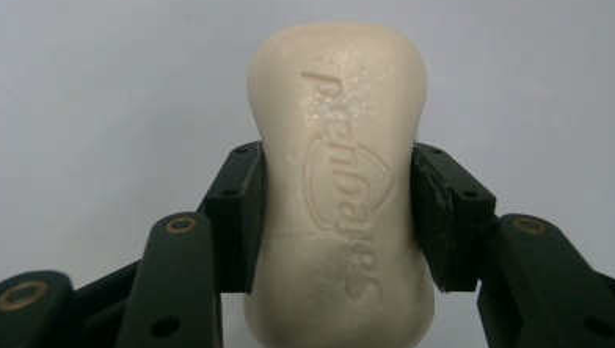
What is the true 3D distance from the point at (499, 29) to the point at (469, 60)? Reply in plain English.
The point at (469, 60) lies at a distance from the point at (499, 29) of about 1.0 inches.
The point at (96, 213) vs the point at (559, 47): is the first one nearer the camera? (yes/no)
Yes.
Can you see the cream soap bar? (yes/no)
Yes.
